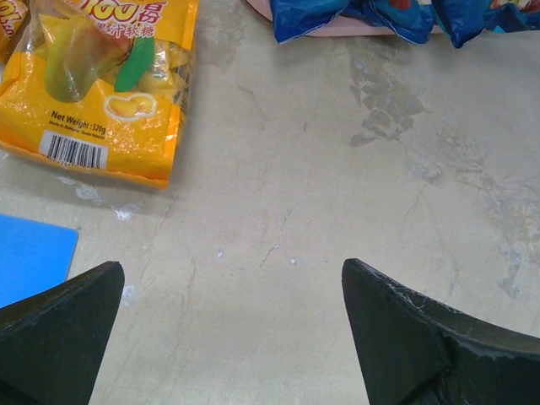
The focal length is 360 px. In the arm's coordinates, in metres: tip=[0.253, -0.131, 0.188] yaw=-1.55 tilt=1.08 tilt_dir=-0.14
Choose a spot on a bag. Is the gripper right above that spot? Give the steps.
Bag: pixel (89, 100)
Where the gripper would land: (181, 277)
Offset right in the image ≈ -0.078 m
Offset up in the image ≈ 0.117 m
Image right, in the arm's axes = (cos(yaw), sin(yaw)) = (cos(-1.55), sin(-1.55)) = (0.021, -1.000)
Image up, in the arm's axes = (-sin(yaw), cos(yaw)) = (1.000, 0.021)
Move = offset right × image right + offset up × image up = -0.078 × (0.021, -1.000) + 0.117 × (1.000, 0.021) = (0.115, 0.080) m
Goal = tip + move = (0.253, -0.131) + (0.115, 0.080) = (0.368, -0.051) m
Length of the move = √(0.115² + 0.080²) = 0.140 m
Lined up (within 0.02 m)? 0.140 ≥ 0.02, so no
